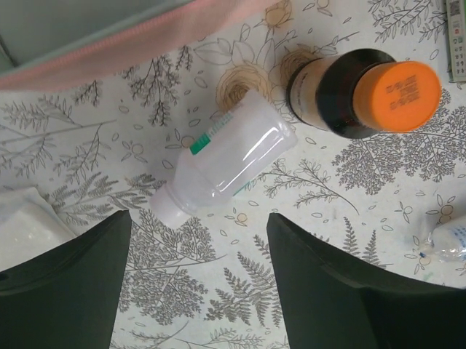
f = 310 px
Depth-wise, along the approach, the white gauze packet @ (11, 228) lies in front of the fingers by 3.6 cm.
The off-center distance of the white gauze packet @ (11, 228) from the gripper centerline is 14.0 cm left.
